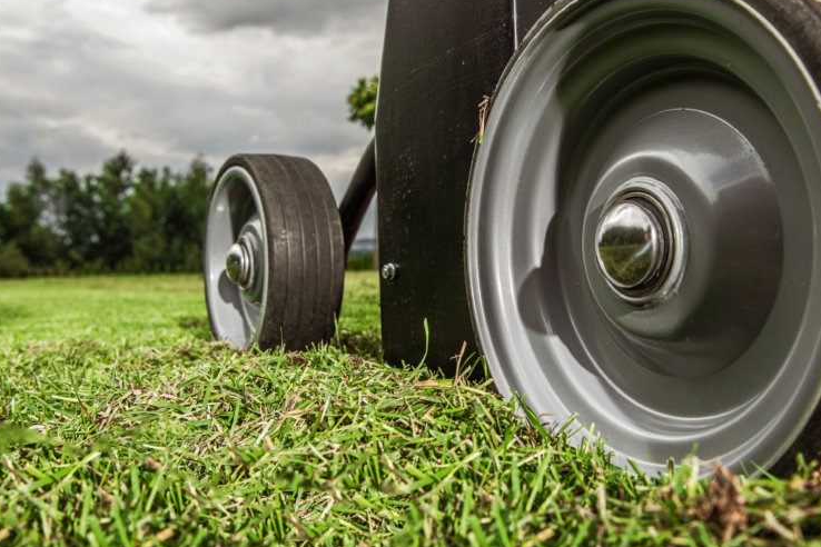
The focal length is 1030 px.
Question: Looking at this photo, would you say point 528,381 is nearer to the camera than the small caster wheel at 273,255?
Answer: Yes

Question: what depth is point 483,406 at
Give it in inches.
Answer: 25.2 in

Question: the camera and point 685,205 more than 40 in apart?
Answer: No

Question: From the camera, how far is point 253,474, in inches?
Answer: 22.8 in

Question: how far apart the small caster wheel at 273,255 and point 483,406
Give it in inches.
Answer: 15.8 in

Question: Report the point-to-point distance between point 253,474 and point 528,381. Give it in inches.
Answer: 7.3 in

